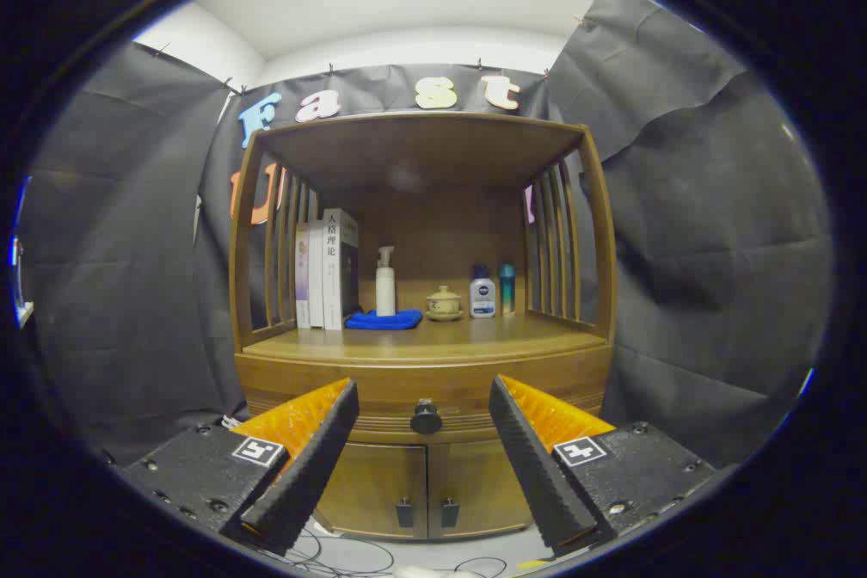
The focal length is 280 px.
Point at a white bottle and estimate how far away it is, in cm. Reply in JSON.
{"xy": [383, 278], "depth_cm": 62.5}
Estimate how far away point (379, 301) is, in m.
0.62
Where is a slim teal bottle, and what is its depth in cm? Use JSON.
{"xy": [506, 267], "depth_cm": 65.6}
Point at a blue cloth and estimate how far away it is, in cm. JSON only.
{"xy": [364, 321], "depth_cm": 52.5}
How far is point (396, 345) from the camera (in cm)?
40.3
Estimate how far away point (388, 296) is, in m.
0.62
